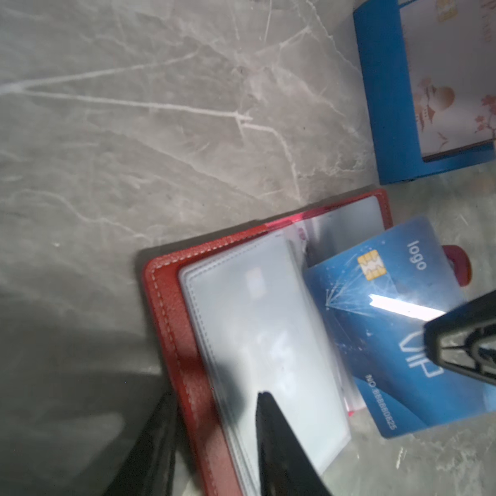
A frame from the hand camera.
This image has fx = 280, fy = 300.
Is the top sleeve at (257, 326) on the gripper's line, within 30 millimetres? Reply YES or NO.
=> YES
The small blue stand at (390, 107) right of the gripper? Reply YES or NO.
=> YES
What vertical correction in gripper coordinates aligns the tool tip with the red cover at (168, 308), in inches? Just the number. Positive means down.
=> -1.1
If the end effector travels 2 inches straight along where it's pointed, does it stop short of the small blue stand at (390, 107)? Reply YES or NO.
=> YES
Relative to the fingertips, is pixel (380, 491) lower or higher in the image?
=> lower
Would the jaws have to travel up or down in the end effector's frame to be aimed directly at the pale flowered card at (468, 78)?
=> up
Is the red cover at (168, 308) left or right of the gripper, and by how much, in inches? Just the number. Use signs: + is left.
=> 0.7
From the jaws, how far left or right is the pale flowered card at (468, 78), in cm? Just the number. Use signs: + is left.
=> -14.7
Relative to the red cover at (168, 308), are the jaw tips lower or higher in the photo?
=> lower
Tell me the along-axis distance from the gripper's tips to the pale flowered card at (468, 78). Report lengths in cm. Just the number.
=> 12.1
